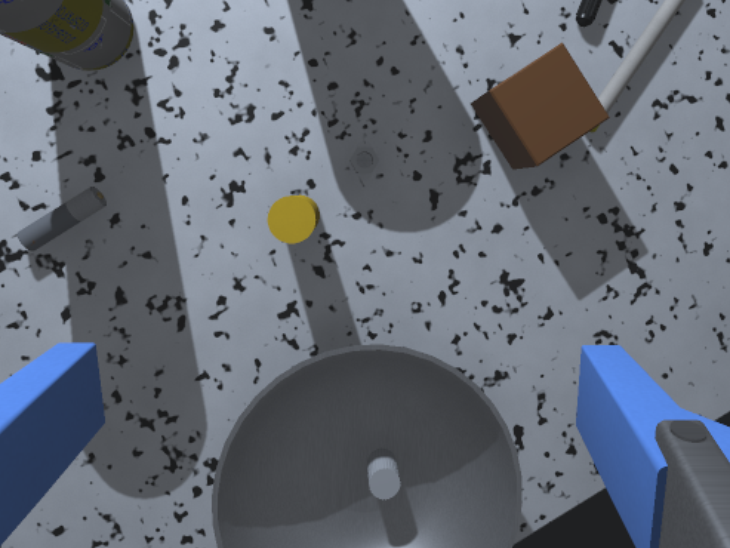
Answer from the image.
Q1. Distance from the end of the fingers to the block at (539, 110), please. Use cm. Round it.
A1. 25 cm

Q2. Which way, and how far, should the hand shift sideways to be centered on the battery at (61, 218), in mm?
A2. 188 mm to the left

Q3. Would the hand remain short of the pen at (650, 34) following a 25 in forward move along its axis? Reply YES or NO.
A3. NO

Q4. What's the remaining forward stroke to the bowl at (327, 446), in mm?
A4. 223 mm

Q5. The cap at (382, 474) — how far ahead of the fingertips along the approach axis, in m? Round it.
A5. 0.20 m

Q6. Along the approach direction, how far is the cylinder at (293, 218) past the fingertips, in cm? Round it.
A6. 20 cm

